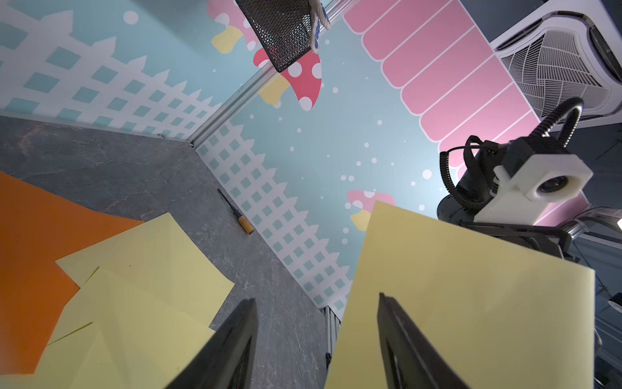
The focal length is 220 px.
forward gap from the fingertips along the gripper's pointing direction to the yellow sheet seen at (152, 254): 8.0 in
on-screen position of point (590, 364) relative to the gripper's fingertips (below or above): Below
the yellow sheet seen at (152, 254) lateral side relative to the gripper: Left
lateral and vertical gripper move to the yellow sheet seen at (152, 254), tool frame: Left by 10.2 in, down by 6.2 in
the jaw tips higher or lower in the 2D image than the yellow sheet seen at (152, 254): Lower
